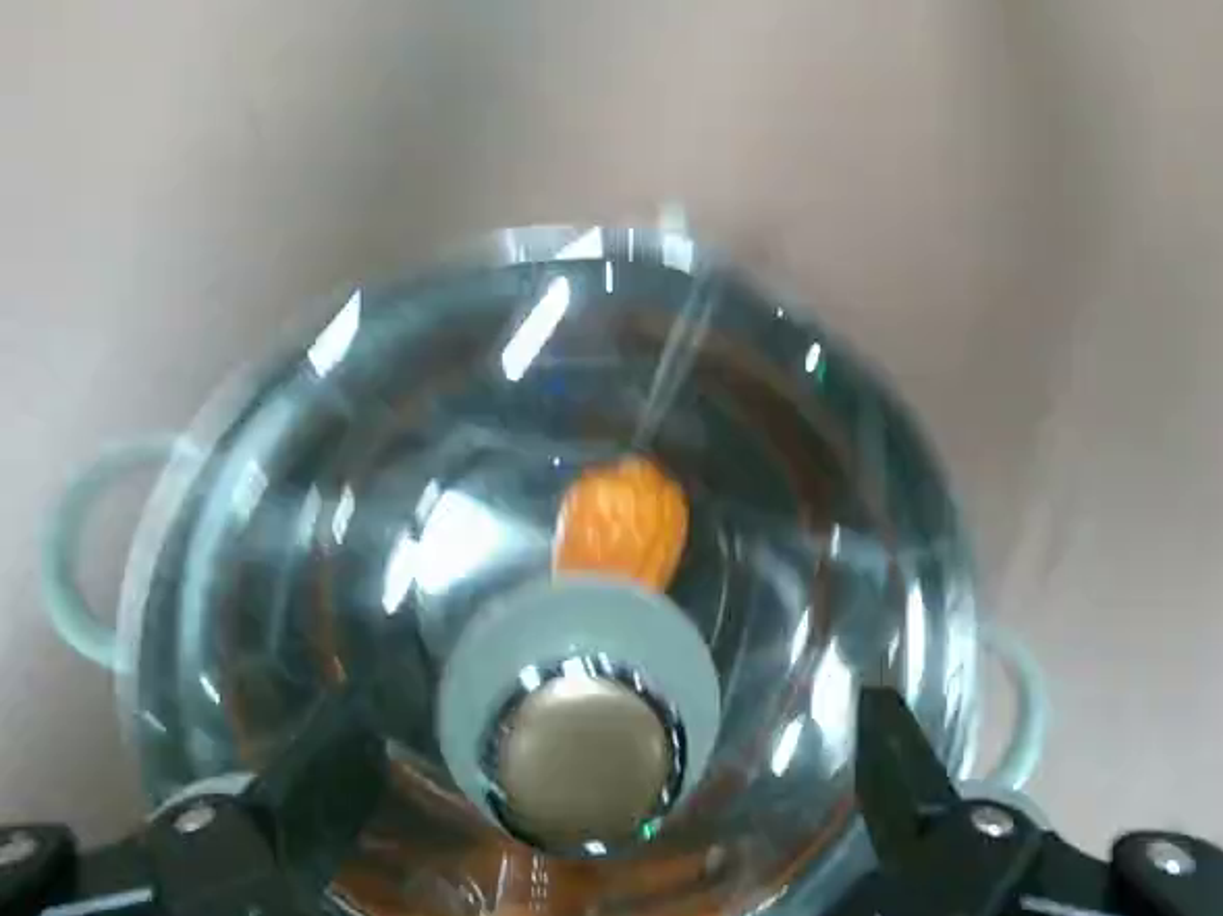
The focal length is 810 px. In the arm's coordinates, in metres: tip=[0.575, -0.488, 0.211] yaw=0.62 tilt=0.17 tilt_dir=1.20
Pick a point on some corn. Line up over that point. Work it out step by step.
Corn: at (615, 518)
Spot straight below the gripper: (619, 670)
Gap right in the picture ≈ 0.005 m
Gap up in the picture ≈ 0.020 m
Picture right, in the arm's axes = (cos(yaw), sin(yaw)) = (cos(0.62), sin(0.62)) = (0.814, 0.581)
Picture up, in the arm's axes = (-sin(yaw), cos(yaw)) = (-0.581, 0.814)
Move = gap right × picture right + gap up × picture up = 0.005 × (0.814, 0.581) + 0.020 × (-0.581, 0.814) = (-0.008, 0.019) m
Goal = tip + move = (0.575, -0.488) + (-0.008, 0.019) = (0.567, -0.469) m
Distance to move = √((-0.008)² + 0.019²) = 0.021 m
Lined up already (within 0.02 m)? 0.021 ≥ 0.02, so no
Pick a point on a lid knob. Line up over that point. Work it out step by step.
Lid knob: at (580, 755)
Spot straight below the gripper: (619, 670)
Gap right in the picture ≈ -0.008 m
Gap up in the picture ≈ -0.016 m
Picture right, in the arm's axes = (cos(yaw), sin(yaw)) = (cos(0.62), sin(0.62)) = (0.814, 0.581)
Picture up, in the arm's axes = (-sin(yaw), cos(yaw)) = (-0.581, 0.814)
Move = gap right × picture right + gap up × picture up = -0.008 × (0.814, 0.581) + (-0.016) × (-0.581, 0.814) = (0.003, -0.018) m
Goal = tip + move = (0.575, -0.488) + (0.003, -0.018) = (0.578, -0.506) m
Distance to move = √(0.003² + (-0.018)²) = 0.018 m
Lined up already (within 0.02 m)? 0.018 < 0.02, so yes
